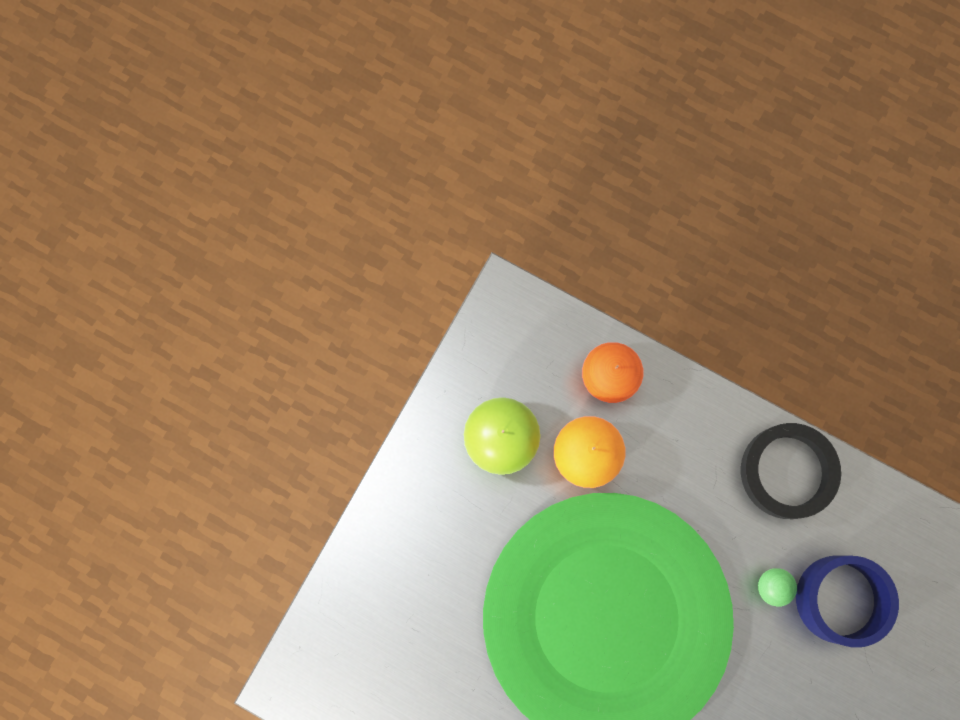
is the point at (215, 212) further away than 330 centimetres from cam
no
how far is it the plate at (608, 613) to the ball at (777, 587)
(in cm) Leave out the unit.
18
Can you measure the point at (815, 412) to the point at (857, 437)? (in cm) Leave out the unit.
9
